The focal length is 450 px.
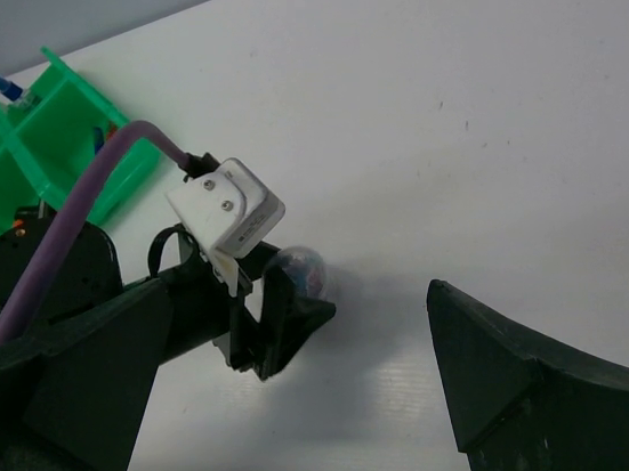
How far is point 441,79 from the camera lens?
0.454 metres

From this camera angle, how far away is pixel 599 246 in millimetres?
336

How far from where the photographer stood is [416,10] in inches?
19.86

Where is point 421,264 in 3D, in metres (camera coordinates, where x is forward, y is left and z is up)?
(0.386, -0.092, -0.025)

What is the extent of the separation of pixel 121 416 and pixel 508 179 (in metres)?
0.360

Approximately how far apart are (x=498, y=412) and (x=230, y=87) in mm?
558

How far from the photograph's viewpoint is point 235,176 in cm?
23.6

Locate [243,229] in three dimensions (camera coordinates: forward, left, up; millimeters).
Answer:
(236, 37, 3)

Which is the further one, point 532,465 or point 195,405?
point 195,405

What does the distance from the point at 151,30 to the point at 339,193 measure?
48.3cm

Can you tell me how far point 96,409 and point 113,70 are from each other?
732 millimetres

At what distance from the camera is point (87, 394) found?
0.316 feet

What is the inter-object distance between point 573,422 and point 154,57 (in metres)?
0.735

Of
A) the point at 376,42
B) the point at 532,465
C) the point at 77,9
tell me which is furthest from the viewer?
the point at 77,9

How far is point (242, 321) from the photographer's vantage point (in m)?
0.291

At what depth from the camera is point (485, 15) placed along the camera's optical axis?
1.520 feet

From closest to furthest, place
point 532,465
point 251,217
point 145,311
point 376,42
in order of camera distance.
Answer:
point 532,465 → point 145,311 → point 251,217 → point 376,42

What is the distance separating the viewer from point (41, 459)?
0.265 feet

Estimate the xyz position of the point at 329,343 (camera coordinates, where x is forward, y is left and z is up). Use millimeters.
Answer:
(390, -13, -94)

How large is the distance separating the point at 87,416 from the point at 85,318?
22 millimetres

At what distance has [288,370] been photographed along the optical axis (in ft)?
1.296

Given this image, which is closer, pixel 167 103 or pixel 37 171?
pixel 37 171

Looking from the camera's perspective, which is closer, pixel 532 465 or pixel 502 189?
pixel 532 465
